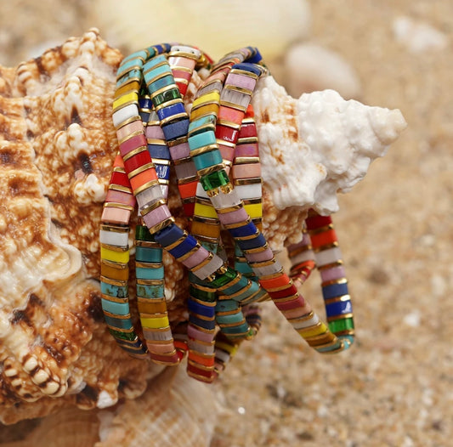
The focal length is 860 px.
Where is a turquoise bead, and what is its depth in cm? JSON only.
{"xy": [207, 159], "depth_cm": 15.5}
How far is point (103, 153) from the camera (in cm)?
16.6
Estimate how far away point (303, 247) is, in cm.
19.8
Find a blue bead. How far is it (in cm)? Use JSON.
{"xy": [251, 242], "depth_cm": 16.0}
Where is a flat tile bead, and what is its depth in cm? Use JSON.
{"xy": [209, 268], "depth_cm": 16.1}
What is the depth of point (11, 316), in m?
0.163
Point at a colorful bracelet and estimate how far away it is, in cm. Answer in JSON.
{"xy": [207, 210], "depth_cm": 16.0}
